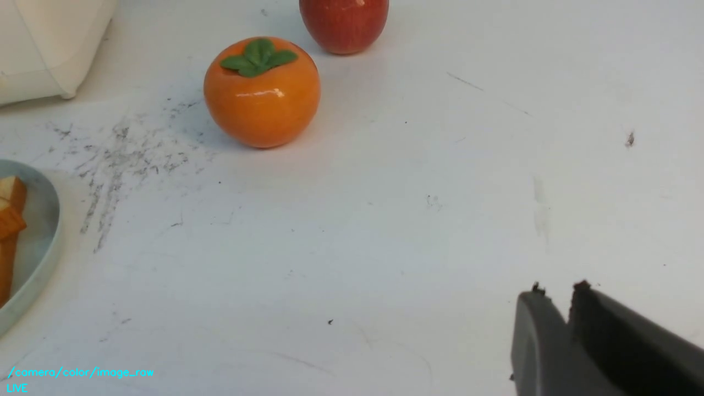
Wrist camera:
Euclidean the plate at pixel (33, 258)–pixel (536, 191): 31.2 cm
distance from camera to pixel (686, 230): 28.9 cm
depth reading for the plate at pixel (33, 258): 29.9 cm
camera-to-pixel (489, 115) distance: 38.9 cm
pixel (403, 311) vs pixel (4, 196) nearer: pixel (403, 311)
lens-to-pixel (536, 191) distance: 32.2 cm
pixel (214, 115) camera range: 35.0 cm
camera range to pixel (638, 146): 34.9 cm
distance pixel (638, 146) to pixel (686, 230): 8.2 cm
